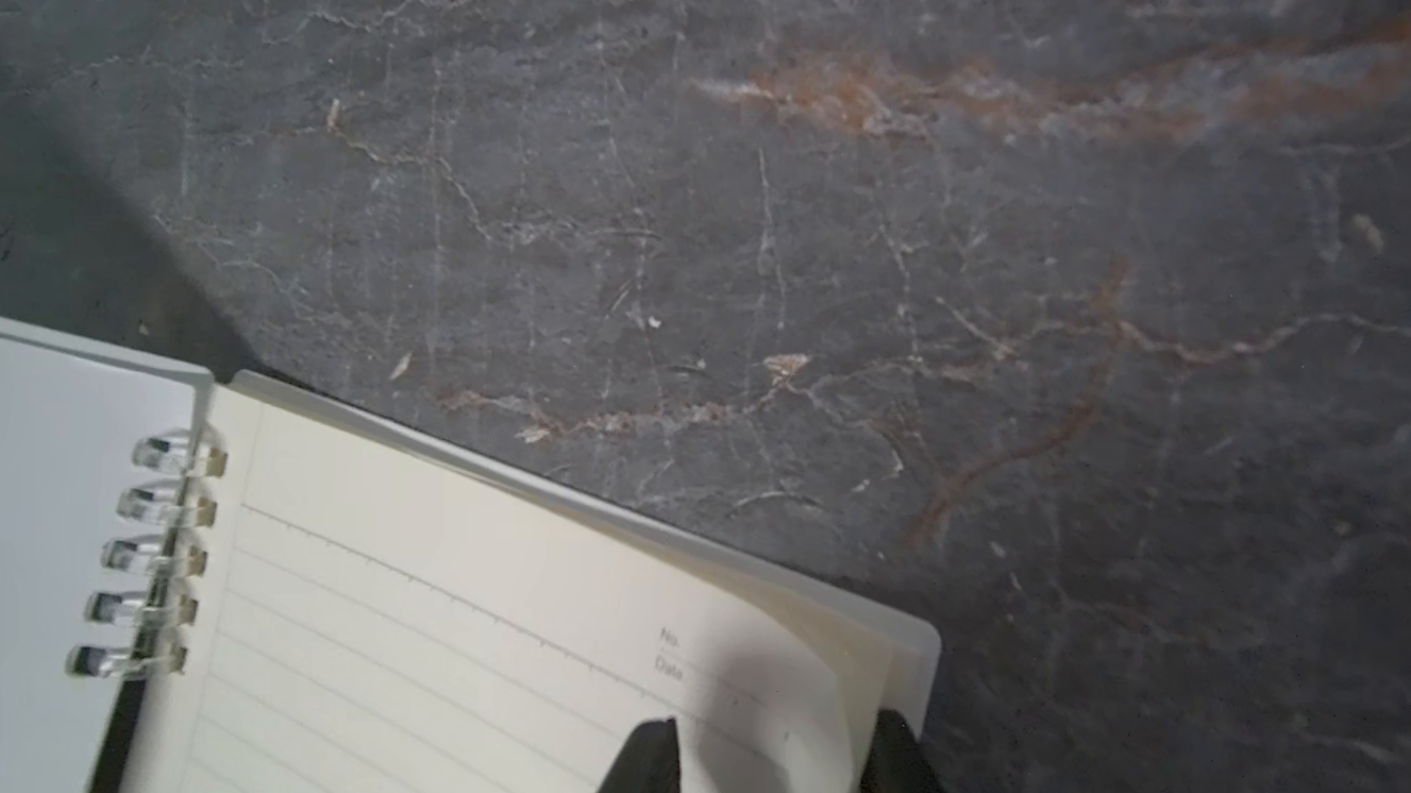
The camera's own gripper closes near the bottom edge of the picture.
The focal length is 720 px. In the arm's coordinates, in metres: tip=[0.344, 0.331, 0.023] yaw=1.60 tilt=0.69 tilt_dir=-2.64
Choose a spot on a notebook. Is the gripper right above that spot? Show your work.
Notebook: at (405, 630)
Going straight down, the gripper lands at: (798, 756)
Offset right in the image ≈ -0.077 m
Offset up in the image ≈ 0.011 m
Image right, in the arm's axes = (cos(yaw), sin(yaw)) = (cos(1.60), sin(1.60)) = (-0.029, 1.000)
Image up, in the arm's axes = (-sin(yaw), cos(yaw)) = (-1.000, -0.029)
Move = offset right * image right + offset up * image up = -0.077 * (-0.029, 1.000) + 0.011 * (-1.000, -0.029) = (-0.009, -0.077) m
Target = tip + move = (0.344, 0.331) + (-0.009, -0.077) = (0.335, 0.254) m
Distance to move = sqrt((-0.009)^2 + (-0.077)^2) = 0.078 m
Lined up (within 0.02 m)? 0.078 >= 0.02, so no
